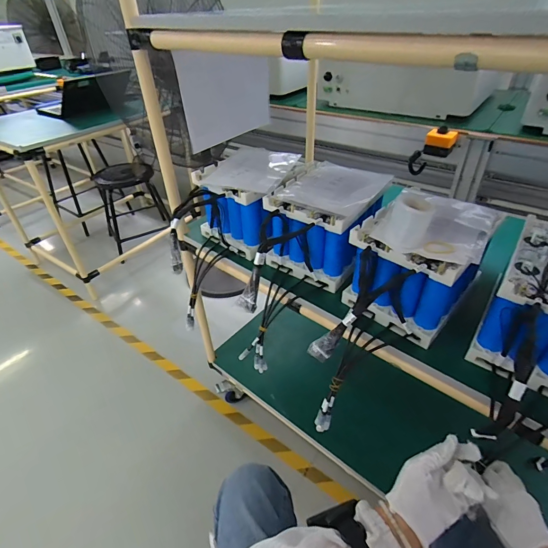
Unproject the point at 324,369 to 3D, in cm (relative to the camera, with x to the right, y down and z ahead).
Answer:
(15.2, 28.8, 103.3)

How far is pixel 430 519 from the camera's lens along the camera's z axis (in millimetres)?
393

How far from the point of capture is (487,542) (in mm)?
486

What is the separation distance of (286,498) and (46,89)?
2.680m

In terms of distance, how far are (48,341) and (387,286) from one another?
1617 mm

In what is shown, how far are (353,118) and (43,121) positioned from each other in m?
1.322

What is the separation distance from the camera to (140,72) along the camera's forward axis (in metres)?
0.646

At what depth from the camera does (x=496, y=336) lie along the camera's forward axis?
1.698ft

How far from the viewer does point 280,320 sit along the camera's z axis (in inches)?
50.49

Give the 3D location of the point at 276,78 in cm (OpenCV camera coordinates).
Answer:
(1.0, -76.8, 134.5)

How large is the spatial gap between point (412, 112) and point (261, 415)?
3.709ft

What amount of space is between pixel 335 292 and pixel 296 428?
529mm

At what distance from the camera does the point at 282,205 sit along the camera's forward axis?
0.651m

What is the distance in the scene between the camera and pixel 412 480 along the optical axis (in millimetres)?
396

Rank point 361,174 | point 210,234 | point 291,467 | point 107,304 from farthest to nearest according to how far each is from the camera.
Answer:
1. point 107,304
2. point 291,467
3. point 210,234
4. point 361,174

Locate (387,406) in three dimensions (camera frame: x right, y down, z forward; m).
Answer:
(0.309, 0.362, 0.932)

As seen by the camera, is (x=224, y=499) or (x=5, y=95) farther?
(x=5, y=95)

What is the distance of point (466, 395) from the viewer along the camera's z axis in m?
0.527

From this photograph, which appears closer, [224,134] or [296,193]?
[296,193]

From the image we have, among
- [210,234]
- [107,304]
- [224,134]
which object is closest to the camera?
[210,234]

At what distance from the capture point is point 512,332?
1.548ft

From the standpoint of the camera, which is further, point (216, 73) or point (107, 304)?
point (107, 304)

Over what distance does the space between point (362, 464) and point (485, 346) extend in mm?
568
